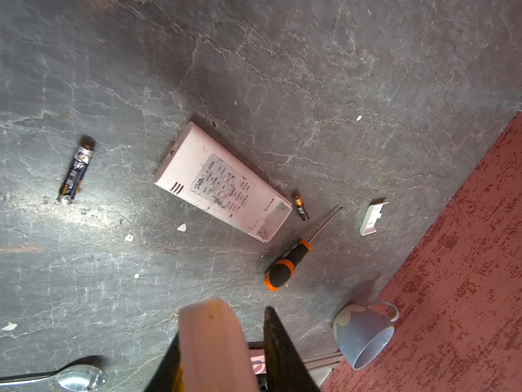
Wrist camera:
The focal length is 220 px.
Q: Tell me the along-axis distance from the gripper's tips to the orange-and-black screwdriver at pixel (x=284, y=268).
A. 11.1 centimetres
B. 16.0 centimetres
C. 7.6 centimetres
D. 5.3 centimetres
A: B
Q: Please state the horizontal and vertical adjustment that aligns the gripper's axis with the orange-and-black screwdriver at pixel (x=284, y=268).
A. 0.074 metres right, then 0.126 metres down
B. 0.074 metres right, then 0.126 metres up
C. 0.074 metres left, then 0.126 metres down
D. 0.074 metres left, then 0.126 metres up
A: A
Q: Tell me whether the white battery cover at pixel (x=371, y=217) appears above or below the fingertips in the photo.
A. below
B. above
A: B
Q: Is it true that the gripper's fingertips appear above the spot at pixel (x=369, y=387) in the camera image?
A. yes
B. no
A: A
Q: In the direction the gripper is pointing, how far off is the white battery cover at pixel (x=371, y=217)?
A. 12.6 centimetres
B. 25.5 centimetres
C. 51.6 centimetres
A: B
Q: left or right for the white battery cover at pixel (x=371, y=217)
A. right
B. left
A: A
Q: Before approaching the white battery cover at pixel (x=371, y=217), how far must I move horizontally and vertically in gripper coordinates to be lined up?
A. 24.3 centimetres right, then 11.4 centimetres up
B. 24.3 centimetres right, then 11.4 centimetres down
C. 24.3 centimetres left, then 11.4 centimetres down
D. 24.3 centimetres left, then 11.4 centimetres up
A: B
